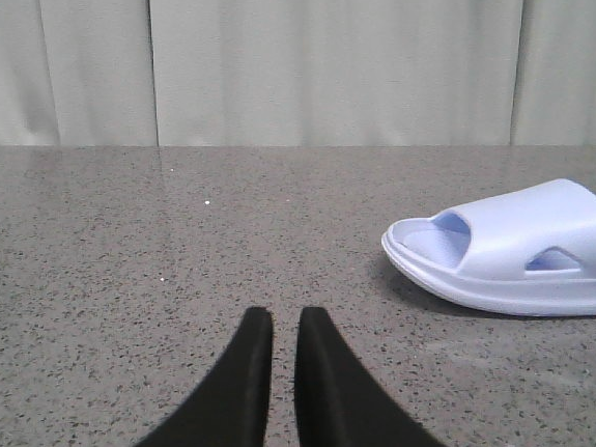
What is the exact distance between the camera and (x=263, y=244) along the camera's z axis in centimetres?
38.2

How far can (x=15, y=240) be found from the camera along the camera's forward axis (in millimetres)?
385

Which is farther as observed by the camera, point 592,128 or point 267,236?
point 592,128

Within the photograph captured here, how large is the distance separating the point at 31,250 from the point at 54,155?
26.2 centimetres

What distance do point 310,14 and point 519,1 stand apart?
0.237m

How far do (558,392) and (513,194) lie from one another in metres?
0.144

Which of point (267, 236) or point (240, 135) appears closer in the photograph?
point (267, 236)

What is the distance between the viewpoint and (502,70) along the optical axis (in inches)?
23.98

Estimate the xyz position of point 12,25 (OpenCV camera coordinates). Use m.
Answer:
(-0.327, -0.227, 0.574)

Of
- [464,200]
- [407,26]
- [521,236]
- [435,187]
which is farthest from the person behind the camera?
[407,26]

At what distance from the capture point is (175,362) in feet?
0.850

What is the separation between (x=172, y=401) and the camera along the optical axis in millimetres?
235

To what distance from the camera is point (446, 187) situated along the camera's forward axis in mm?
502

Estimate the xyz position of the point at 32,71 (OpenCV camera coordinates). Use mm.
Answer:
(-314, -180, 594)

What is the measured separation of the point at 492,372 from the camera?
25.7cm

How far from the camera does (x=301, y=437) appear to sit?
10.3cm

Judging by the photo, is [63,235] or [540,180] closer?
[63,235]

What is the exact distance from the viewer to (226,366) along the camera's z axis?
3.40 inches

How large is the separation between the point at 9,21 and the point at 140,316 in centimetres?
46.3

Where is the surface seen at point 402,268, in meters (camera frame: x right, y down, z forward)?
(0.061, 0.026, 0.300)

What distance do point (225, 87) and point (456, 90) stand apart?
280 millimetres

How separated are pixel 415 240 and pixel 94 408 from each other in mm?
213

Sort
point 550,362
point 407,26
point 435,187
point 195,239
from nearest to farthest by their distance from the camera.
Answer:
point 550,362, point 195,239, point 435,187, point 407,26
